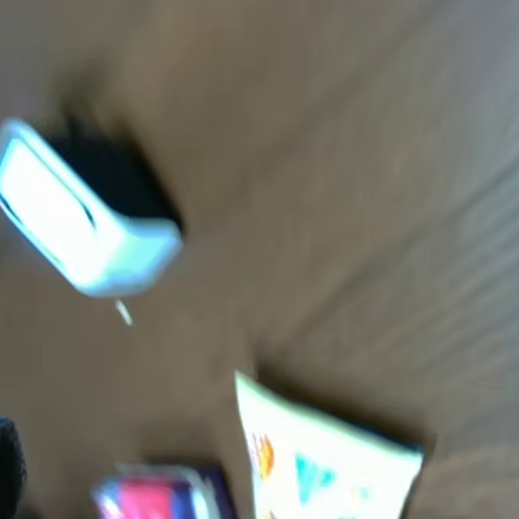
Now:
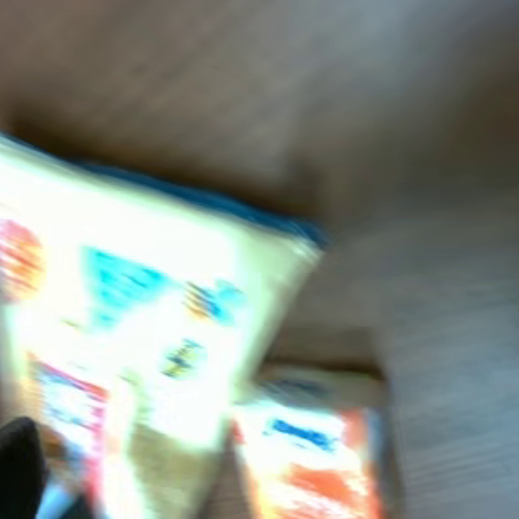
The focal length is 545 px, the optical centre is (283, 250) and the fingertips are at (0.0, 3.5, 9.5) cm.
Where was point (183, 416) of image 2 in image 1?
out of view
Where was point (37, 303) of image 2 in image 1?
[275, 480]
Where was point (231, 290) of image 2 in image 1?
[374, 484]
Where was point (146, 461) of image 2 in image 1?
out of view
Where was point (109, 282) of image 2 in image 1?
[309, 474]
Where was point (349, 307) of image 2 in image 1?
[453, 500]
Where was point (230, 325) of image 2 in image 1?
[375, 505]
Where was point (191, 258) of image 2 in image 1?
[352, 464]
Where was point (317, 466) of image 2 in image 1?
out of view
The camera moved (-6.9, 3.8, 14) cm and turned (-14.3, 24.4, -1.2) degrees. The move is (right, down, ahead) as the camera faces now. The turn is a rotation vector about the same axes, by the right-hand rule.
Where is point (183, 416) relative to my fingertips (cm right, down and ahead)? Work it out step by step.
In image 1: out of view, so can't triangulate
Depth by eye: about 20.4 cm
Right of the camera = (x - centre x) * depth / focal length = (183 - 283) * 20.4 / 545 = -3.7 cm
Down from the camera = (y - centre y) * depth / focal length = (416 - 250) * 20.4 / 545 = 6.2 cm
Offset = (right, down, depth) - fingertips = (-3.7, 6.2, 20.4) - (0.0, 3.5, 9.5) = (-3.7, 2.7, 10.9) cm
Between the fingers? no
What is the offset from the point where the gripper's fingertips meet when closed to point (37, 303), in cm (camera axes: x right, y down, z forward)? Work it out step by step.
In image 1: (275, 480)
Lens distortion: small
Without the rotation = (275, 480) rotated by (14.3, -24.4, 1.2) degrees = (31, 343)
Disparity in y = 343 - 303 = 40 px
Pixels from centre = 343 - 250 = 93 px
Depth = (focal length * move down - pixels from centre * move ahead) / disparity = (545 * 3.8 - 93 * 14) / 40 = (2071 - 1302) / 40 = 769 / 40 = 19.2 cm
Right of the camera = (x - centre x) * depth / focal length = (37 - 283) * 19.2 / 545 = -8.7 cm
Down from the camera = (y - centre y) * depth / focal length = (303 - 250) * 19.2 / 545 = 1.9 cm
Offset = (right, down, depth) - fingertips = (-8.7, 1.9, 19.2) - (0.0, 3.5, 9.5) = (-8.7, -1.6, 9.7) cm
Between the fingers? no
